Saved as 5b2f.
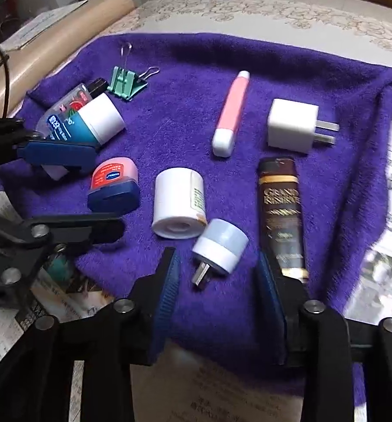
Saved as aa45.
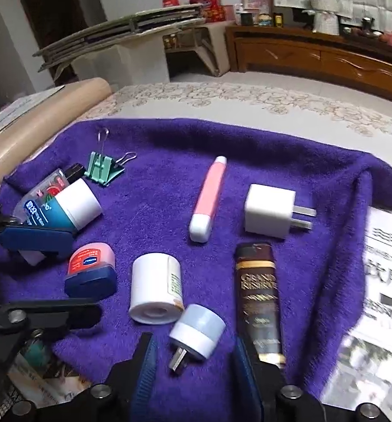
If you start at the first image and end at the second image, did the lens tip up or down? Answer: up
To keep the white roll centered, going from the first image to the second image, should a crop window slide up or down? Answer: down
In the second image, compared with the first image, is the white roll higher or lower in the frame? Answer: lower
